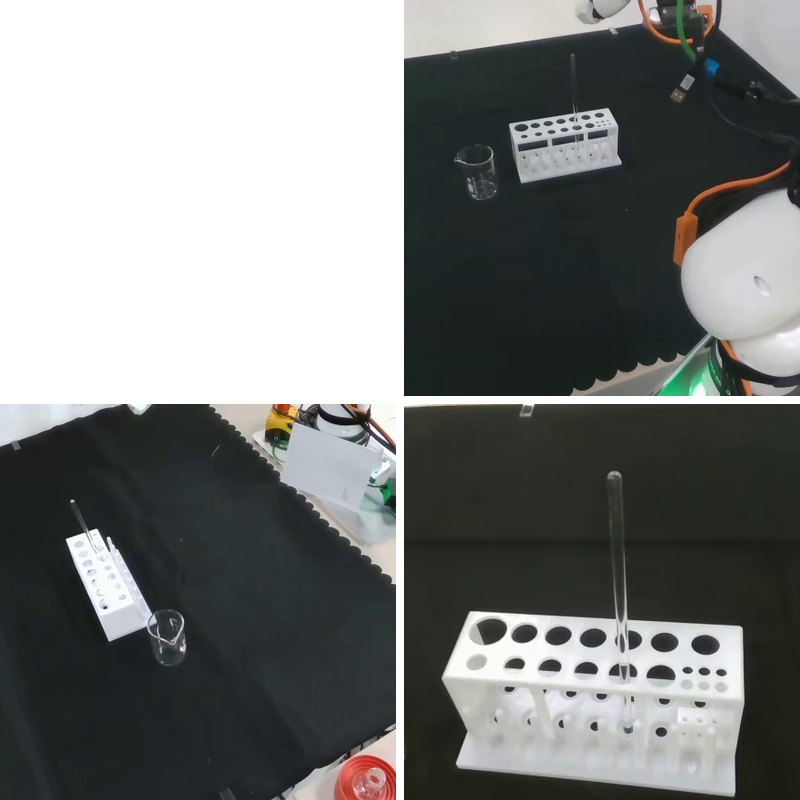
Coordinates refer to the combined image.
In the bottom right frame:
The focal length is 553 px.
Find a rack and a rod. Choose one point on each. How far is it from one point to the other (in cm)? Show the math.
Rack: at (601, 704), depth ≈ 49.8 cm
Rod: at (619, 586), depth ≈ 36.5 cm
Gap in the image plane ≈ 9.8 cm
Depth gap = 49.8 − 36.5 = 13.3 cm
Straight-line distance = √(gap in the image plane² + depth gap²) = √(9.8² + 13.3²) = 16.5 cm
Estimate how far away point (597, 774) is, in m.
0.45
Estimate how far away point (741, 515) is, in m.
0.67
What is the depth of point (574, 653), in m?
0.43
